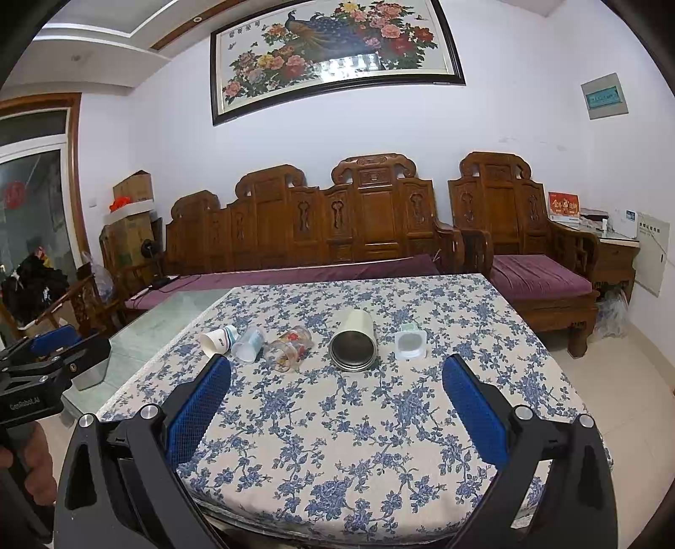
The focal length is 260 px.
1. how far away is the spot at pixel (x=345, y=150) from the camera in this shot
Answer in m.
1.494 meters
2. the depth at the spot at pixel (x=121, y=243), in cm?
155.8 centimeters
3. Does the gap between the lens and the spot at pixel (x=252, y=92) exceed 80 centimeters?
Yep
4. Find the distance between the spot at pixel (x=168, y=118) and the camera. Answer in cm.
159.1 centimeters
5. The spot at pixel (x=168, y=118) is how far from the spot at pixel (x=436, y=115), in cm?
218.2 centimeters
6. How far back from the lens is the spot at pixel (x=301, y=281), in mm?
1372 millimeters
